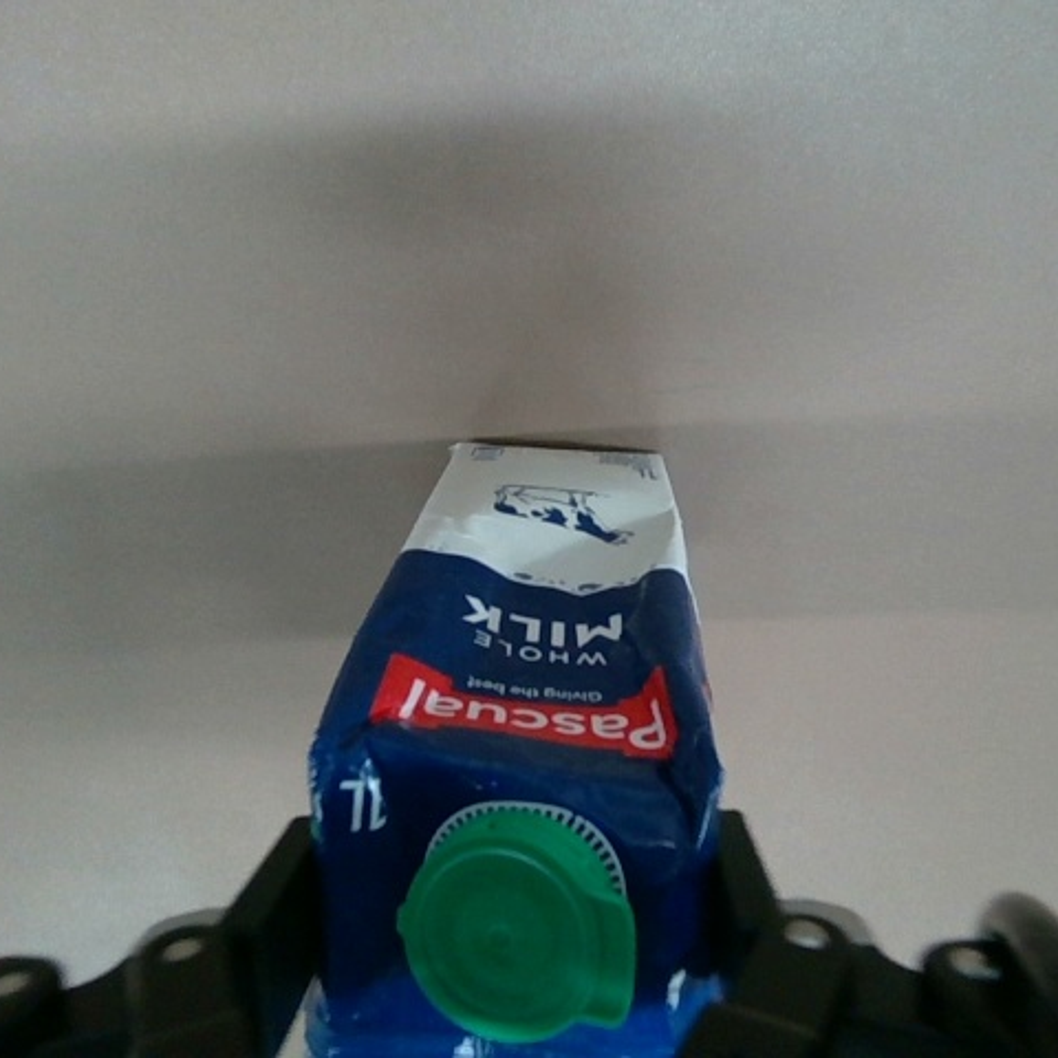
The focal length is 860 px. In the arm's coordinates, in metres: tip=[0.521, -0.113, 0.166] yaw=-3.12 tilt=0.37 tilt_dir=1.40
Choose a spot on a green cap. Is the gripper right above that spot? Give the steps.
Green cap: pixel (516, 926)
Going straight down, the gripper lands at: (570, 489)
Offset right in the image: about 0.005 m (as if seen from straight overhead; perspective puts the point's pixel left of the landing spot)
Offset up in the image: about 0.023 m (as if seen from straight overhead; perspective puts the point's pixel below the landing spot)
Image right, in the arm's axes = (cos(yaw), sin(yaw)) = (cos(-3.12), sin(-3.12)) = (-1.000, -0.022)
Image up, in the arm's axes = (-sin(yaw), cos(yaw)) = (0.022, -1.000)
Move = offset right * image right + offset up * image up = 0.005 * (-1.000, -0.022) + 0.023 * (0.022, -1.000) = (-0.004, -0.023) m
Goal = tip + move = (0.521, -0.113) + (-0.004, -0.023) = (0.517, -0.136) m
Length of the move = sqrt((-0.004)^2 + (-0.023)^2) = 0.023 m
Lined up (within 0.02 m)? 0.023 >= 0.02, so no
